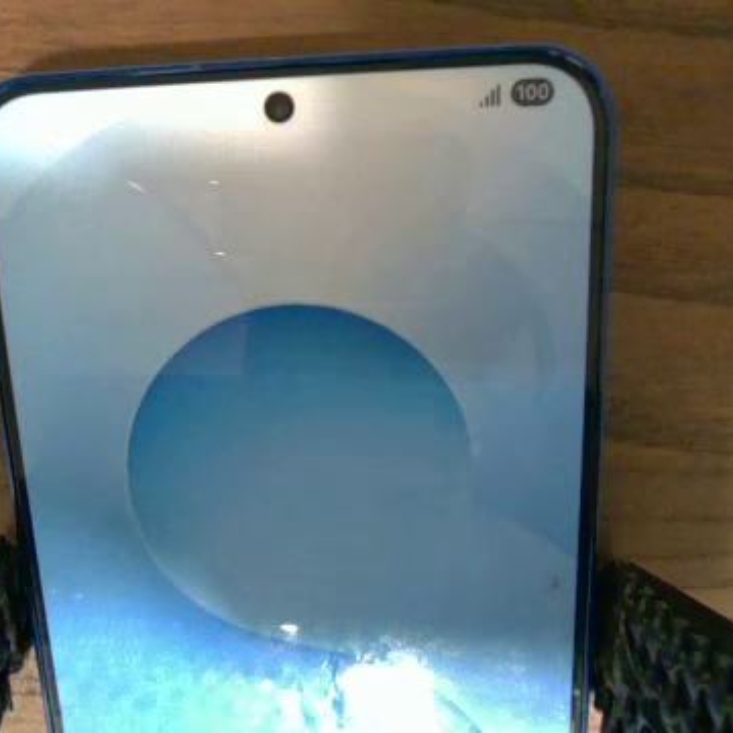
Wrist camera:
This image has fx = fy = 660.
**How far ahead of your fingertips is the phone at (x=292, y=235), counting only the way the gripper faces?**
0.007 m

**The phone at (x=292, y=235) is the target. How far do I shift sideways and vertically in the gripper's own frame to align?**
0.001 m left / 0.051 m up

